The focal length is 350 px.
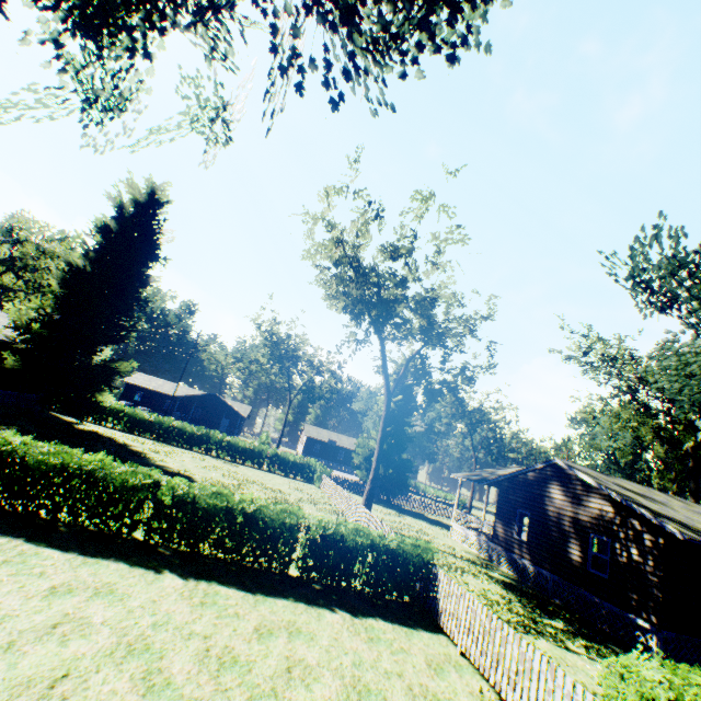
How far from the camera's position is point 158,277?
2930 cm

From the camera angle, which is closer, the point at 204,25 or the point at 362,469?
the point at 204,25

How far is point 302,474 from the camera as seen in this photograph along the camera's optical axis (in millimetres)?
34719

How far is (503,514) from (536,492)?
3.08 metres

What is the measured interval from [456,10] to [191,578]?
13493 mm

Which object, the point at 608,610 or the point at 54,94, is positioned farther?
the point at 608,610

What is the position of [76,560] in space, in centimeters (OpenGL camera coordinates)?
(-622, -476, -795)

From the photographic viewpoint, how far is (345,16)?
227 inches

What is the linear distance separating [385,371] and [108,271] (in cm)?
2117

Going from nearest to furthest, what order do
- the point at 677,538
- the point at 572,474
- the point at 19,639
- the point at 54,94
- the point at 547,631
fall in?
the point at 19,639 < the point at 54,94 < the point at 547,631 < the point at 677,538 < the point at 572,474

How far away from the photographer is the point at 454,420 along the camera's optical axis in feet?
197

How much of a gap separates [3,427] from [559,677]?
25.9 meters

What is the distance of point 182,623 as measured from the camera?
22.3ft

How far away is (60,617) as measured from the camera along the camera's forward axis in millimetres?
6012

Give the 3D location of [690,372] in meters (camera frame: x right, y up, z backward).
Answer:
(17.84, -1.18, -18.39)

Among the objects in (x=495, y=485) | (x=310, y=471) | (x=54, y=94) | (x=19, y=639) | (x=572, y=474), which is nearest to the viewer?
(x=19, y=639)

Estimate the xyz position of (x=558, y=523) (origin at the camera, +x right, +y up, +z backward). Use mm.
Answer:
(10807, -8982, -18250)

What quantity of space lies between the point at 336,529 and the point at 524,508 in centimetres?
1513

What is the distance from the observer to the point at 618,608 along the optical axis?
14.3 m

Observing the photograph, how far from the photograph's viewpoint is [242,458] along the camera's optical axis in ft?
111

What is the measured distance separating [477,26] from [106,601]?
595 inches

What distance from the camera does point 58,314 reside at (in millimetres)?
25234

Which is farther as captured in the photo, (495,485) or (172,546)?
(495,485)
